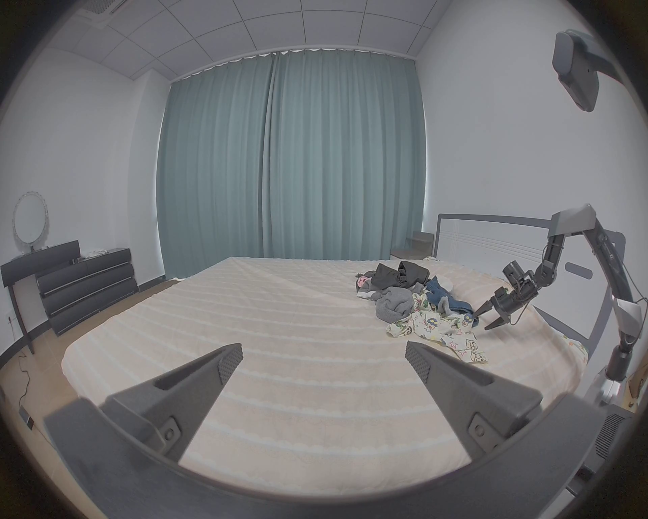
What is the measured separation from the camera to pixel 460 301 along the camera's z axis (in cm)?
59.8

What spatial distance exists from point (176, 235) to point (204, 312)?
193.6 cm

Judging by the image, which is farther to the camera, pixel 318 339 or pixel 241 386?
pixel 318 339

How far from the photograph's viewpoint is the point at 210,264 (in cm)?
190.3

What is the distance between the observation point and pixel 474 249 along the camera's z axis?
3.237 ft

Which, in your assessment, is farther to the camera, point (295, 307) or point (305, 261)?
point (305, 261)

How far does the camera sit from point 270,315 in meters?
0.633

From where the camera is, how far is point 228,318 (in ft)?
1.935

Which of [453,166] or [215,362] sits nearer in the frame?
[215,362]

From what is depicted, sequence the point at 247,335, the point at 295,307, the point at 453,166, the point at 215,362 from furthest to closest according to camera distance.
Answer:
1. the point at 453,166
2. the point at 295,307
3. the point at 247,335
4. the point at 215,362

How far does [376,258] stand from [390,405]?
1.629m

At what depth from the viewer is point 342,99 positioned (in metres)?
1.443

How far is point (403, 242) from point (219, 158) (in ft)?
7.414

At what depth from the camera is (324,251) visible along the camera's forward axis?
5.861 feet

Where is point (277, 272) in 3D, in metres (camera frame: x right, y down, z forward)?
(-0.303, 0.090, 1.138)

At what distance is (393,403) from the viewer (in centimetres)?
28.5

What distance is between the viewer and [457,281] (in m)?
0.747

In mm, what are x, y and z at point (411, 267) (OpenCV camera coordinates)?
(369, 33, 684)

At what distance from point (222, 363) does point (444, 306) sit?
0.693m

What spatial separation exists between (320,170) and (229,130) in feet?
3.768

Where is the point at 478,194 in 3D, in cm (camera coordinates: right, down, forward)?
(110.3, -46.3, 93.8)

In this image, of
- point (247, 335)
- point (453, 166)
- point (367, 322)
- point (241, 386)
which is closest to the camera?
point (241, 386)

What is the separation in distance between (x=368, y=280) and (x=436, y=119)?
183.2cm
